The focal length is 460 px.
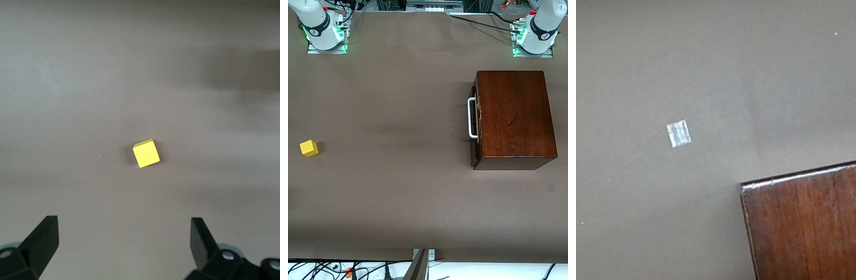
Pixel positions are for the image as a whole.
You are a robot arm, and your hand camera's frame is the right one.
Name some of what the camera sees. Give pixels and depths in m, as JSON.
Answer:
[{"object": "small pale tape square", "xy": [678, 132], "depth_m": 0.575}]

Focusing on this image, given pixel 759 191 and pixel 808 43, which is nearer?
pixel 759 191

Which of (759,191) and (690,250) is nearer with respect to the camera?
(759,191)

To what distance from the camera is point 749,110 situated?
0.577m

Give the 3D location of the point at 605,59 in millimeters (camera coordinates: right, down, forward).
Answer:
(-140, -102, 586)

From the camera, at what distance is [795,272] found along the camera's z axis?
0.354 meters

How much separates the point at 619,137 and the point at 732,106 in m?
0.146

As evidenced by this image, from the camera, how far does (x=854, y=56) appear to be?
0.580 meters

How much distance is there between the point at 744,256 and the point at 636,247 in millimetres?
134

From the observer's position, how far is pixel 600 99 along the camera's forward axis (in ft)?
1.906

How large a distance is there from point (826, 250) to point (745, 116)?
0.253 metres

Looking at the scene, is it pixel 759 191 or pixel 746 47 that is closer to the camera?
pixel 759 191

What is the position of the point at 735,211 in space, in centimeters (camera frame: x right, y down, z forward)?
(2.3, 8.8, 56.4)

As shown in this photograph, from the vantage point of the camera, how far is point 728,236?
562mm

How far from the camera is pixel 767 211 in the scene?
360 mm

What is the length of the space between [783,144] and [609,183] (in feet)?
0.725

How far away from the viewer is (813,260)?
1.165 feet

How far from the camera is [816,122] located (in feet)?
1.882
